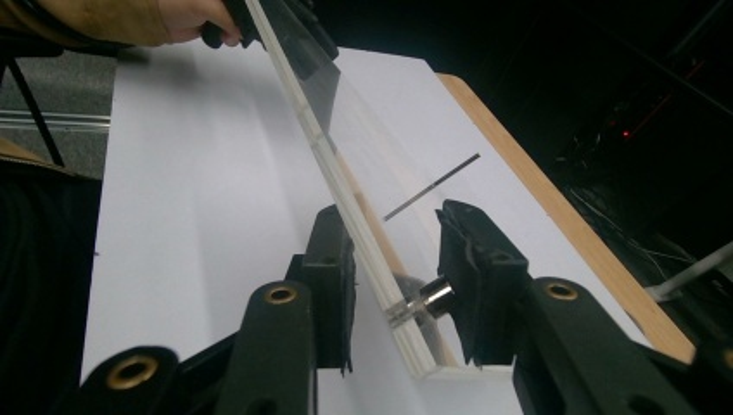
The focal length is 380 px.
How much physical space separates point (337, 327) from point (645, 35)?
1.65m

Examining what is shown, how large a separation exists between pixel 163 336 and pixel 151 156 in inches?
6.97

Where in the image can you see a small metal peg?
(427, 300)

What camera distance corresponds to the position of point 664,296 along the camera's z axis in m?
1.49

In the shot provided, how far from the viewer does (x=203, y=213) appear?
32.9 centimetres

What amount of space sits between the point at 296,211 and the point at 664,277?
1.91 m

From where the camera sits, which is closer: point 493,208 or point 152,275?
point 152,275

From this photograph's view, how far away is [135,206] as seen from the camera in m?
0.31

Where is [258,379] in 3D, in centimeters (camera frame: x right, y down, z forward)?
(-1.4, 2.3, 4.9)

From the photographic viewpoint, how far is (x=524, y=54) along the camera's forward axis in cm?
149.3

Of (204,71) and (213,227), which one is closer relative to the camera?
(213,227)

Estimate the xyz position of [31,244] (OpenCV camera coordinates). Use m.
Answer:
(-0.268, 0.030, 0.300)

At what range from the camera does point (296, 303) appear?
0.214ft

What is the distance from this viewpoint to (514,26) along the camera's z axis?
55.54 inches

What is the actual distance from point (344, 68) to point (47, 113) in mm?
1161

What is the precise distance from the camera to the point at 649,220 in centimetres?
157.7

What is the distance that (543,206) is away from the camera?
53.6cm

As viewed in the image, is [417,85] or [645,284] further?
[645,284]
